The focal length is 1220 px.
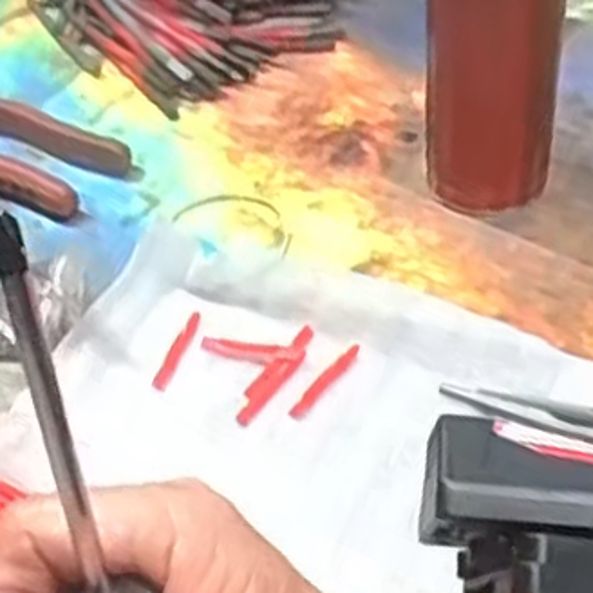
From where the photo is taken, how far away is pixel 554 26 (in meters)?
0.525

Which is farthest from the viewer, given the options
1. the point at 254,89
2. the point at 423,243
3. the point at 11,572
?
the point at 254,89

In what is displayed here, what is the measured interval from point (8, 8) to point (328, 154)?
255mm

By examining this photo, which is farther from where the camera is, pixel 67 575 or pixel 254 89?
pixel 254 89

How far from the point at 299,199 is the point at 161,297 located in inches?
3.57

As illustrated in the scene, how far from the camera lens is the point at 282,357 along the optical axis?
512 millimetres

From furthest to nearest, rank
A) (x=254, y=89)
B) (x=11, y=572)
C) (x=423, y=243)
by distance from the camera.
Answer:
(x=254, y=89) > (x=423, y=243) > (x=11, y=572)

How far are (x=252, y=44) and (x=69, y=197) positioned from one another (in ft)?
0.523

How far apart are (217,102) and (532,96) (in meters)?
0.191

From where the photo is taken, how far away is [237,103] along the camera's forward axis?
0.665m

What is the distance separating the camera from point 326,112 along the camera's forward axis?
2.147 feet

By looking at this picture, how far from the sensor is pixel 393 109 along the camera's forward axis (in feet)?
2.136

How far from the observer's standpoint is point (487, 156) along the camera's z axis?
569 millimetres

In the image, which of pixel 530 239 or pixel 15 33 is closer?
pixel 530 239

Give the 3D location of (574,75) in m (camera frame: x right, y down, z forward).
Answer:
(0.147, -0.117, 0.657)

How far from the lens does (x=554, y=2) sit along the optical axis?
0.518 m

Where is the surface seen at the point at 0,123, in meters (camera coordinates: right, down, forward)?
(-0.156, -0.091, 0.650)

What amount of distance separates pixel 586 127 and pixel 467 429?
362 millimetres

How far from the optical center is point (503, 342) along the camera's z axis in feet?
1.663

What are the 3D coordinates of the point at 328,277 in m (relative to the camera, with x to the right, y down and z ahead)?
(0.014, -0.008, 0.534)

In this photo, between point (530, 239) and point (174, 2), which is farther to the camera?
point (174, 2)

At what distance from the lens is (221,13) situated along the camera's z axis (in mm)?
703

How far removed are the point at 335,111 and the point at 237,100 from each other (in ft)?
0.181
